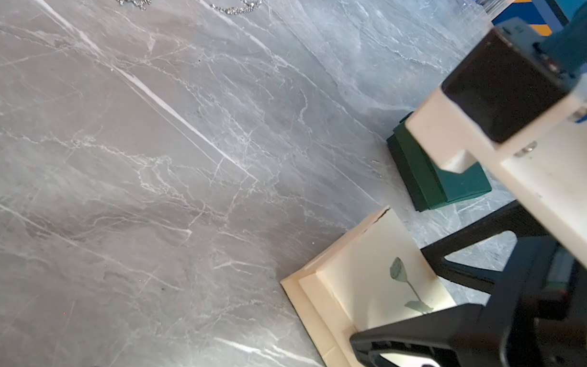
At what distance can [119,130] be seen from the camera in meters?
0.22

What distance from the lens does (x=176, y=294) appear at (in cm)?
19.2

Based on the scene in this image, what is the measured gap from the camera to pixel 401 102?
410mm

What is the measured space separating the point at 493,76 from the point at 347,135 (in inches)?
8.48

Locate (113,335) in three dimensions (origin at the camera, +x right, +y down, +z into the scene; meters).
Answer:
(-0.101, 0.079, 0.167)

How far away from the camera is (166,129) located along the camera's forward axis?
23.5 centimetres

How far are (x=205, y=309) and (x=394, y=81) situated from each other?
34.7cm

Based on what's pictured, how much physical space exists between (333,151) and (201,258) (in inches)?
6.41

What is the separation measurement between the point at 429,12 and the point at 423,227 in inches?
15.19

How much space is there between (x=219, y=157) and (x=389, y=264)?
14.2cm

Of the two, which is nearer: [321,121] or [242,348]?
[242,348]

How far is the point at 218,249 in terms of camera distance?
0.716ft

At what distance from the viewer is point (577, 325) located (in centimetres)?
10.5

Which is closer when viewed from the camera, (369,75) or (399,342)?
(399,342)

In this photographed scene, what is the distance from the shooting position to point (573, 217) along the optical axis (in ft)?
0.40

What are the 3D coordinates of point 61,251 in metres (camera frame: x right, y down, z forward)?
(-0.133, 0.036, 0.170)

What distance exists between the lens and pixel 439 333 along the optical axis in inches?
4.94

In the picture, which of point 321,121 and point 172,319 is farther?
point 321,121

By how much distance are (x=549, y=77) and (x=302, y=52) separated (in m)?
0.27

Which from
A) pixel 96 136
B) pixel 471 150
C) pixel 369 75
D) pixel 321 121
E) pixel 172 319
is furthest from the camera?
pixel 369 75

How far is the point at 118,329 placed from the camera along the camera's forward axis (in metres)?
0.17

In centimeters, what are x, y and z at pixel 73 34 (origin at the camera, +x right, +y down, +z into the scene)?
(-16.3, -10.3, 22.8)

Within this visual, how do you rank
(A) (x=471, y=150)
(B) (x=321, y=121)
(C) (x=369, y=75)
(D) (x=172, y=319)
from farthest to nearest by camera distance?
(C) (x=369, y=75) → (B) (x=321, y=121) → (D) (x=172, y=319) → (A) (x=471, y=150)
